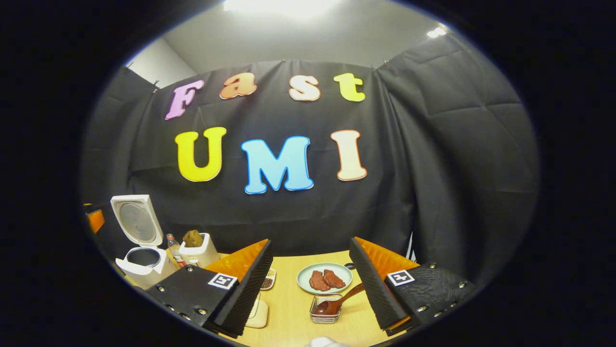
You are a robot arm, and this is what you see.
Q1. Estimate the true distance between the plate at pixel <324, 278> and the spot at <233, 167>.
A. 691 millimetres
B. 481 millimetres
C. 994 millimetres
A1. A

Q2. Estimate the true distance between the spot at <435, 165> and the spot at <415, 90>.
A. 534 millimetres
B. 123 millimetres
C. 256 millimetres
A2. A

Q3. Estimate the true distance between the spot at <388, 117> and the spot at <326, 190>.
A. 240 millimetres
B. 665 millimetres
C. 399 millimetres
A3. B

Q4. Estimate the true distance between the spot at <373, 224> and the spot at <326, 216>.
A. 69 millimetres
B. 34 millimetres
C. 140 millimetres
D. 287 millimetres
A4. D

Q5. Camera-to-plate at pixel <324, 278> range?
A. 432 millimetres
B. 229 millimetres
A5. A

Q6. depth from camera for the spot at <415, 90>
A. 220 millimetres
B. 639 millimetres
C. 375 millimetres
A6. B

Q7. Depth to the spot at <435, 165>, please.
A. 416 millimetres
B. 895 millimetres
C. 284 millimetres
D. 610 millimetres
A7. D

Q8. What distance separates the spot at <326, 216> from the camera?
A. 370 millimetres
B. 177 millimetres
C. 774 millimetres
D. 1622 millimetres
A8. C

